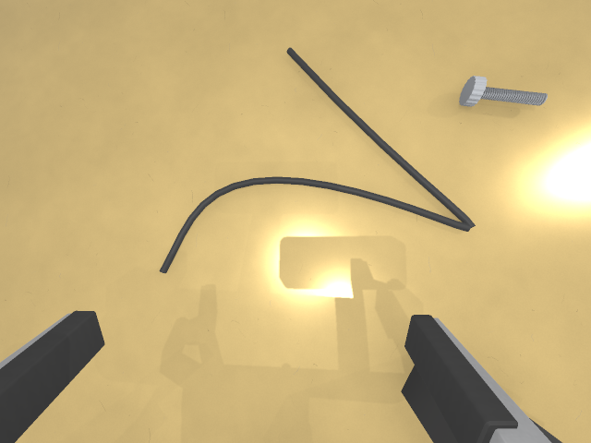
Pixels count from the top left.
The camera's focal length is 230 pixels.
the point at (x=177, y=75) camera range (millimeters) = 208
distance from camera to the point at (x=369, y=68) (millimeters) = 192
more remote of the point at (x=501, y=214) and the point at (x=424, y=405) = point at (x=501, y=214)
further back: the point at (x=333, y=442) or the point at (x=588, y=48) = point at (x=588, y=48)
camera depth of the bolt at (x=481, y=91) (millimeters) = 162
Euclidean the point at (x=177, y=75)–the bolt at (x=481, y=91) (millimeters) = 242
